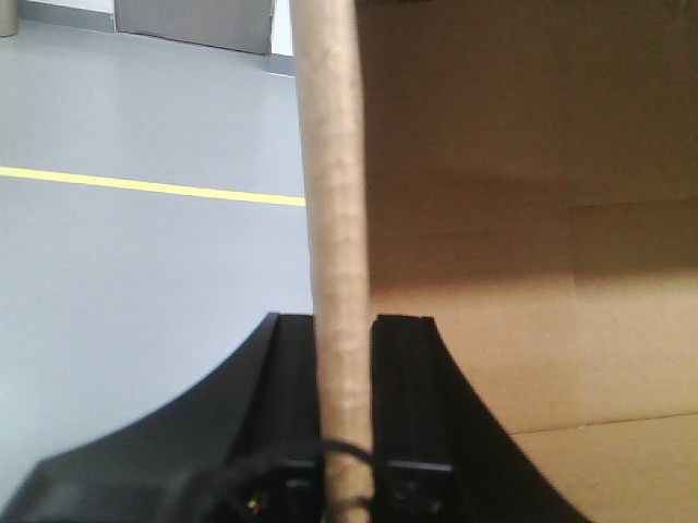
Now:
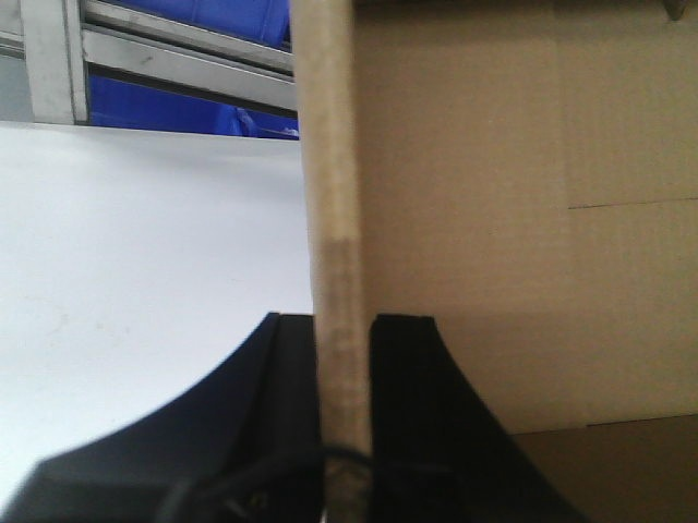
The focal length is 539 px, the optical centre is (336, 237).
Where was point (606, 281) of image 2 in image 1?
[595, 280]
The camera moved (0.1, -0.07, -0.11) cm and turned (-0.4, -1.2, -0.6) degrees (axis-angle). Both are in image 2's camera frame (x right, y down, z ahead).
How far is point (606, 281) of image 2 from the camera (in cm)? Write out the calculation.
In image 1: (595, 280)
Lens distortion: small
With the camera's turn undone = (595, 280) rotated by (0.4, 1.2, 0.6) degrees = (608, 279)
Disparity in x = 608 - 606 = 2 px, too small to triangulate
Depth ≈ 30.9 cm
